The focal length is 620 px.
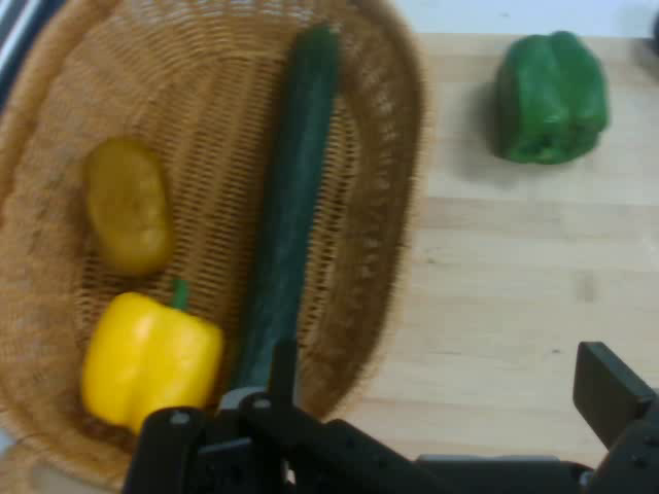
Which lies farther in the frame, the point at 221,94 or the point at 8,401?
the point at 221,94

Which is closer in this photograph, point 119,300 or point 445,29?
point 119,300

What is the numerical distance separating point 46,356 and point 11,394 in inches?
1.43

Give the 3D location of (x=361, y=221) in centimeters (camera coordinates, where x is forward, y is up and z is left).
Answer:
(41.5, 1.6, -2.1)

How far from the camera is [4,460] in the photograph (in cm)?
37.6

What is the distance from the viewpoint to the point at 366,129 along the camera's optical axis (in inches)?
17.24

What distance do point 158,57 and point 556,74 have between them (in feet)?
0.910

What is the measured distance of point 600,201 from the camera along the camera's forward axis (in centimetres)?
43.3

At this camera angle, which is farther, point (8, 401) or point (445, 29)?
point (445, 29)

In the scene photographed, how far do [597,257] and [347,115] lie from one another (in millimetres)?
197

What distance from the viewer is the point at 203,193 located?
1.426 ft

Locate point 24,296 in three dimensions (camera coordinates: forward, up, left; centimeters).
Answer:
(39.2, -3.2, 19.1)

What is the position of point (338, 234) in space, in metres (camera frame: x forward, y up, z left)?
(0.419, 0.008, -0.005)

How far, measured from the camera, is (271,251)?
37.8 cm

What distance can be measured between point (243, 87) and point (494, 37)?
19.4 centimetres

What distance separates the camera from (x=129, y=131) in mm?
449

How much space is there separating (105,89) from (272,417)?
377mm

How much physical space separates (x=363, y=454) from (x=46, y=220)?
0.365 metres

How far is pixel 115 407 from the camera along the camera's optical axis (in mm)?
348

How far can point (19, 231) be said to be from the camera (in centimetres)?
39.6

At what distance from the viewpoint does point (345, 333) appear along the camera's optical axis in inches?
15.17
